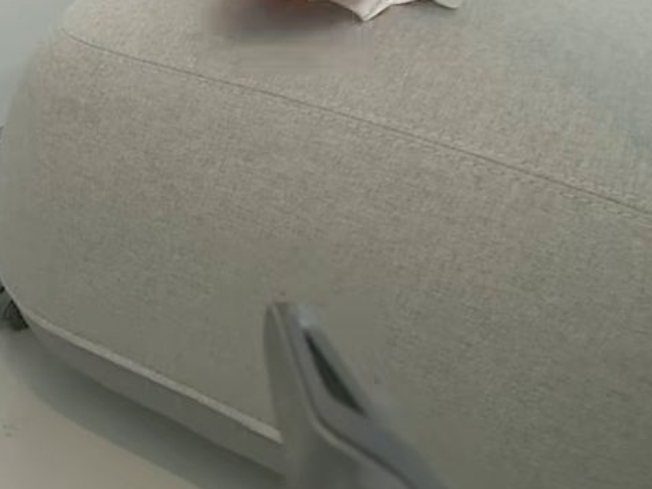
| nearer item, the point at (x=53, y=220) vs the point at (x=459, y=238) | point at (x=459, y=238) |
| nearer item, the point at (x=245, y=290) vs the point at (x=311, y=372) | point at (x=311, y=372) |
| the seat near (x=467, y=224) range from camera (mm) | 369 |
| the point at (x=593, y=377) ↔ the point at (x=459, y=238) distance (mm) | 93 |
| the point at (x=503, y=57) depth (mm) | 416 |
